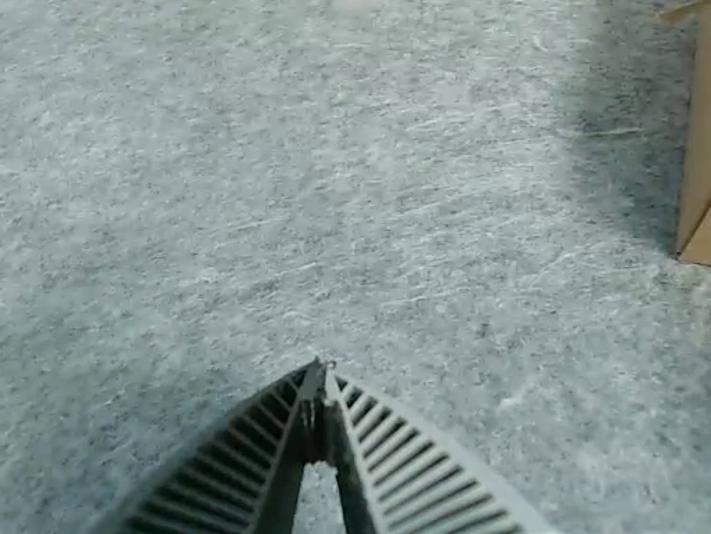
| camera depth of point (111, 194) | 0.252m |
| depth diff point (522, 6) - point (204, 370) | 0.080m |
| point (682, 40) camera range | 0.257m |
| point (612, 57) depth value | 0.256m |
| point (682, 40) / point (111, 194) distance | 0.240m |
| point (0, 166) range from camera | 0.270m |
